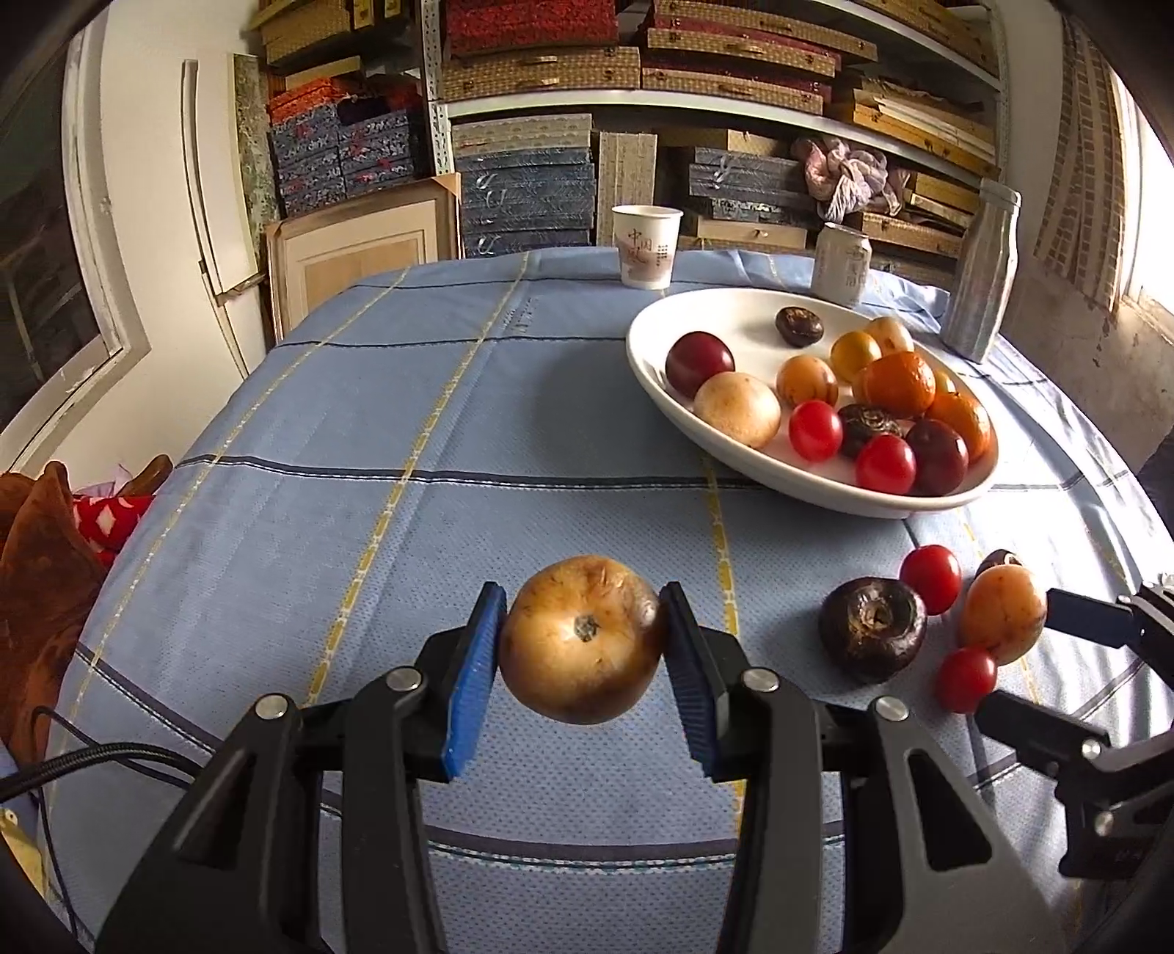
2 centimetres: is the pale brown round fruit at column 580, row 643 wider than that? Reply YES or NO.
YES
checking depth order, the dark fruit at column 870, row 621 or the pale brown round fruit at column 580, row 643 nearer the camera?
The pale brown round fruit is the nearer one.
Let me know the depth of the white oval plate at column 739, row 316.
Roughly 33.5 centimetres.
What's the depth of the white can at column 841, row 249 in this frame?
I'd estimate 37.8 centimetres.
